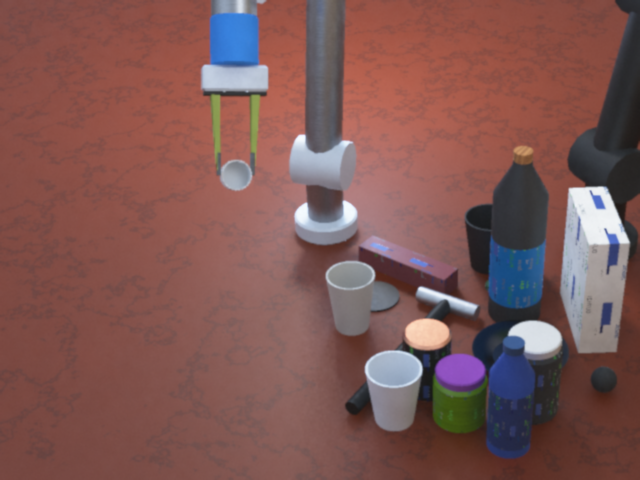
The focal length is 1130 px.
(1) Estimate depth: the cup near <394, 399>. A rough figure will do. Write numbers in words.
Solution: one hundred sixty-four centimetres
(2) In this picture, how far from the camera is the cap near <235, 175>? A rough figure will do. Write numbers in words.
Solution: one hundred seventy-two centimetres
(3) Along the viewing direction, how far away is the bottle near <518, 241>? A rough figure will do. Write numbers in words.
Solution: one hundred seventy-eight centimetres
(4) I need to know which is nearer the camera, the ball near <603, 379> or pixel <605, 44>.
Solution: the ball near <603, 379>
(5) farther from camera: pixel <289, 133> than pixel <573, 287>?
Solution: yes
(6) Say whether pixel <165, 408> is located less than 390 centimetres from the camera that shot this.
Solution: yes
(7) How much distance separates the camera from pixel <375, 155>? A rough figure will do. Write numbers in words.
Solution: two hundred thirty-nine centimetres
(8) Find the depth of pixel <424, 331>. A rough figure will do. Write numbers in words.
Solution: one hundred seventy centimetres
